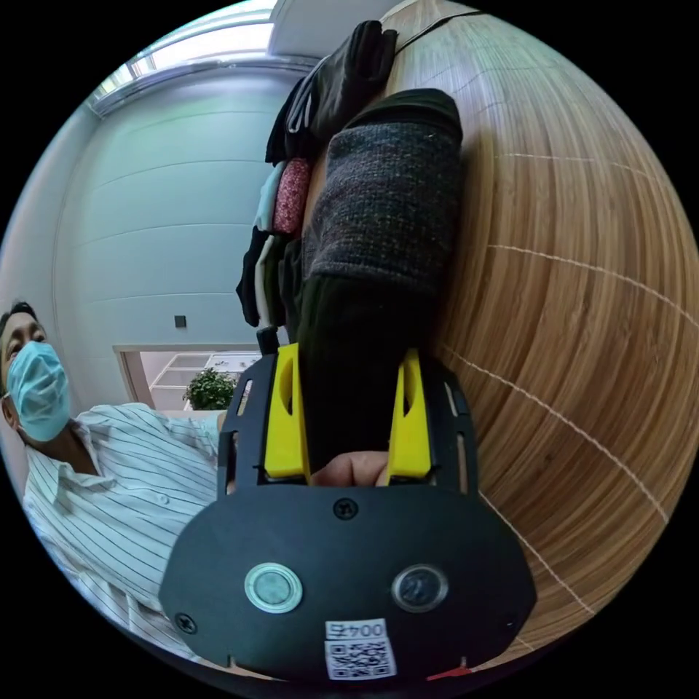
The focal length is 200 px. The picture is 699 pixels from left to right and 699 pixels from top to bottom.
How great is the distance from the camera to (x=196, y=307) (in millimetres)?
1609

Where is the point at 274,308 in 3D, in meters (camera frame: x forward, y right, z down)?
(0.872, -0.349, -0.217)

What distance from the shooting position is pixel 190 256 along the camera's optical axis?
1399 mm

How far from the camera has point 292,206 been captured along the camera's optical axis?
0.749 metres

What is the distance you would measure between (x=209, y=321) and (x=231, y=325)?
9.09 inches

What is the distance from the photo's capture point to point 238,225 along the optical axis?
146.5 cm

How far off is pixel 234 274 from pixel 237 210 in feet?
1.997

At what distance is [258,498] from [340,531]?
0.025 meters

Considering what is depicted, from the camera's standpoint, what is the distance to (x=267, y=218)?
0.749m

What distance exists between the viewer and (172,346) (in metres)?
1.631

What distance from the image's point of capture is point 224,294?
1693 mm

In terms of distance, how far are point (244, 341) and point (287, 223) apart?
1.514 metres

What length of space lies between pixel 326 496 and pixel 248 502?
0.074 ft

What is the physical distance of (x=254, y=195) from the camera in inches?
54.76

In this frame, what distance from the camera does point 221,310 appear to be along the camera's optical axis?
1738mm

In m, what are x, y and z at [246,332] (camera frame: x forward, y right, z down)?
(1.940, -1.081, -0.248)

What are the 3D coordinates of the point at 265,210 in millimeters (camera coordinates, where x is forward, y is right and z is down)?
(754, -397, -676)

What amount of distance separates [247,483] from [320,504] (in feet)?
0.091
